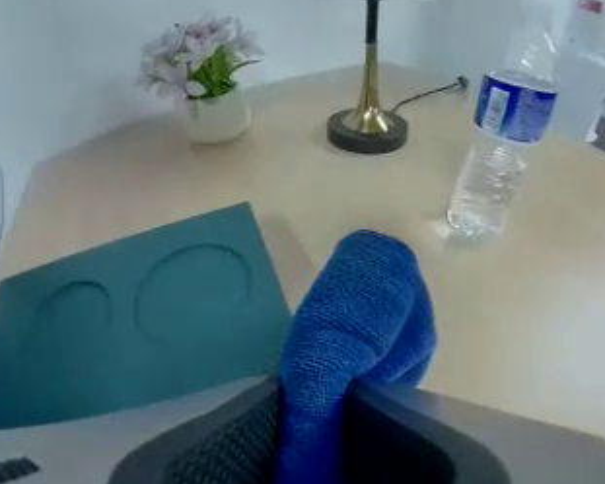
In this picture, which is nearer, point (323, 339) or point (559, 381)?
point (323, 339)

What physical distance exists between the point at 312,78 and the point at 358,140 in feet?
1.293

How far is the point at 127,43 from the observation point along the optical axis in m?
0.484

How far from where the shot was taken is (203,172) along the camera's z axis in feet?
1.338

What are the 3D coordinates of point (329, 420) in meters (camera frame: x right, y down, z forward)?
(0.009, 0.060, 0.089)

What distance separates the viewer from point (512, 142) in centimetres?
19.6

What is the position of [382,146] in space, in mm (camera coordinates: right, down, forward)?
(115, -139, 403)

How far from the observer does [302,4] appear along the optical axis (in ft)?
1.964

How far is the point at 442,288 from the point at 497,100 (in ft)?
0.544

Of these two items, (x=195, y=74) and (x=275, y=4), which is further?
(x=275, y=4)

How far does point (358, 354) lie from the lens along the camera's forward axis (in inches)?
3.84

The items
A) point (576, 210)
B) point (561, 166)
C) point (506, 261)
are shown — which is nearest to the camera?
point (506, 261)

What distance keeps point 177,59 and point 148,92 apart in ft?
0.906

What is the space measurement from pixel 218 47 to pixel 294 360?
43.1 centimetres

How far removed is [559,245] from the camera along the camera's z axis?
0.263 metres

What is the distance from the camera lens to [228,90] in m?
0.433

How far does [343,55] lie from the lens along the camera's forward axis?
73.1 cm

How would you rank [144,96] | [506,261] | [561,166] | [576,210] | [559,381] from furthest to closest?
1. [144,96]
2. [561,166]
3. [576,210]
4. [506,261]
5. [559,381]

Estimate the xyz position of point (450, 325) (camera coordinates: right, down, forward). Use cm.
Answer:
(12.1, 7.0, 22.0)

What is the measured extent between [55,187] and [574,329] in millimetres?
735

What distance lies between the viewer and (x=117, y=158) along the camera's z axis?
0.471m

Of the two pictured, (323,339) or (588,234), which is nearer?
(323,339)

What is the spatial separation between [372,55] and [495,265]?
0.314m
